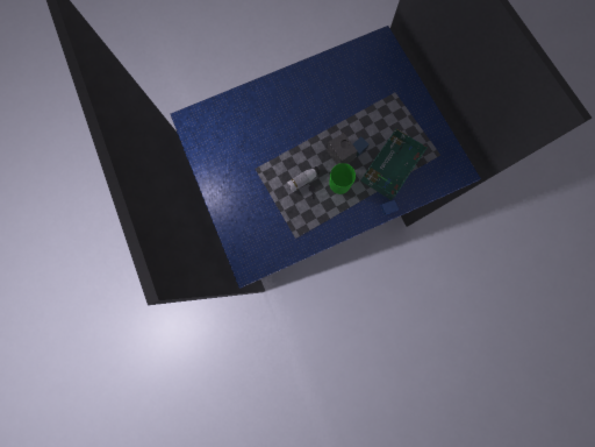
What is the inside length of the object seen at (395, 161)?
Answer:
22.0 cm
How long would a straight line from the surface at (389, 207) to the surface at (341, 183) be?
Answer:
19.6 cm
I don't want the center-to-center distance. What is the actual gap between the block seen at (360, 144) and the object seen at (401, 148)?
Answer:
4.8 cm
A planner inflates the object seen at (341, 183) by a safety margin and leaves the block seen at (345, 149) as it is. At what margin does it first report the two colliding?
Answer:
1.8 cm
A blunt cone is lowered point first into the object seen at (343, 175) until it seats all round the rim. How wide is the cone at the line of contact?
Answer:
8.3 cm
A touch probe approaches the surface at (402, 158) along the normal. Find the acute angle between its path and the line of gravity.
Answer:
0°
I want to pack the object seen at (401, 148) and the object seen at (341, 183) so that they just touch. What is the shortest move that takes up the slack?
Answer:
3.7 cm
